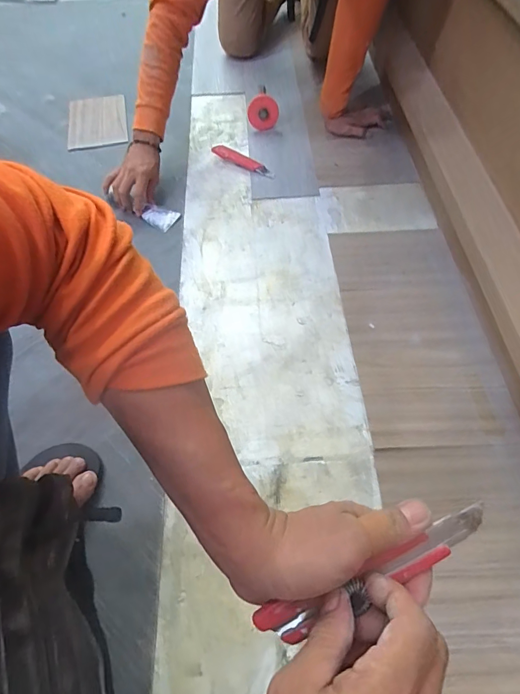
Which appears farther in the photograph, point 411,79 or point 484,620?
point 411,79

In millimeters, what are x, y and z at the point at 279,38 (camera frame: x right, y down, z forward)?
(63, -997, 1287)

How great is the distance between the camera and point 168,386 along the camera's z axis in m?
0.25

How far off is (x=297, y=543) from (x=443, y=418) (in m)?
0.45

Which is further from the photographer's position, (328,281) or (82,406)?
(328,281)

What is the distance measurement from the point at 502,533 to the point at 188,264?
0.68 m

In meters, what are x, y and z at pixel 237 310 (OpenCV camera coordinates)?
(-0.042, -0.069, 0.741)

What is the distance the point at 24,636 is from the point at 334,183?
0.95 m

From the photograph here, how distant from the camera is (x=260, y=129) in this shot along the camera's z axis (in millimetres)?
1048

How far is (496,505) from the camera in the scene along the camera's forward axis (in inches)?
21.62

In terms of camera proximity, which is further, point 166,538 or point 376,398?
point 376,398

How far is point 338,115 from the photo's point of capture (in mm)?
978

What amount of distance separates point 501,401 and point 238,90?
42.49 inches

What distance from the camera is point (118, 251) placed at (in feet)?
0.79

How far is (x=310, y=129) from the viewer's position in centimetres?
101.6

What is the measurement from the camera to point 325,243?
83.5 cm

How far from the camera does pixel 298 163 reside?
38.23 inches

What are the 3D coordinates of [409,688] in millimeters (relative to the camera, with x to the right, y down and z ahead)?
(71, 161, 188)

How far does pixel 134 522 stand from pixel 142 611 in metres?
0.11

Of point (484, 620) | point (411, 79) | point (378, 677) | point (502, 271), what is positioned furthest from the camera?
point (411, 79)

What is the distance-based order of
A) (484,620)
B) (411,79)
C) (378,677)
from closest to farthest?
(378,677) → (484,620) → (411,79)

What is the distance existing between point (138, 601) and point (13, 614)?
34.8 cm

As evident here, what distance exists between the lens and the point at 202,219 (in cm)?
88.3
